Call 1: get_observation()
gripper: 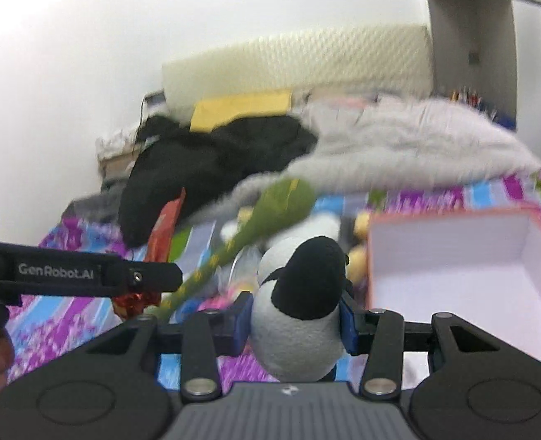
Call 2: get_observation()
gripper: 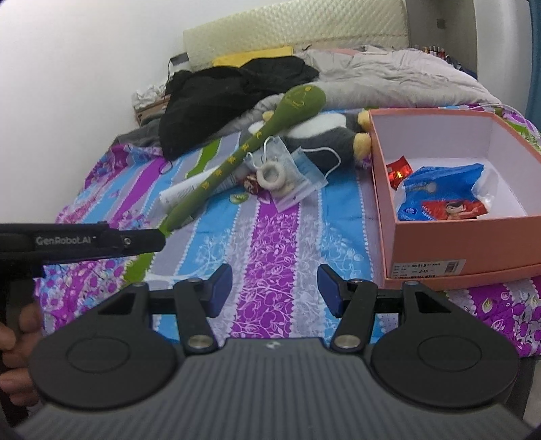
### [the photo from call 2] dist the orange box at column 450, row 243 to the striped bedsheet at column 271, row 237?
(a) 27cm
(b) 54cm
(a) 27cm

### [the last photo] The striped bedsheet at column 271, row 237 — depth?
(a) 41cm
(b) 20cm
(a) 41cm

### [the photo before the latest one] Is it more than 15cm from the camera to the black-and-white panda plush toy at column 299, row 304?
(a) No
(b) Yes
(a) No

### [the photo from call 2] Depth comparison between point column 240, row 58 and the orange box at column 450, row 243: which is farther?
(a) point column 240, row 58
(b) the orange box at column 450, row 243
(a) point column 240, row 58

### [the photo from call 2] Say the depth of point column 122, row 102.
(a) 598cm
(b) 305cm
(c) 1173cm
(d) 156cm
(d) 156cm

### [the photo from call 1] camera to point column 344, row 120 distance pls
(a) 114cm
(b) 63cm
(a) 114cm

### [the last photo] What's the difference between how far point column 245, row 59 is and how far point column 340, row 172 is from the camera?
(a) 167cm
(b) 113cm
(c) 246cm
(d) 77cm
(b) 113cm

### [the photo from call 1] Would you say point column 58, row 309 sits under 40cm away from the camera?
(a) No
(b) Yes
(a) No

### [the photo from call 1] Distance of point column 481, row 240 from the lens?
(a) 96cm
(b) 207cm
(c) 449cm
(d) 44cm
(d) 44cm

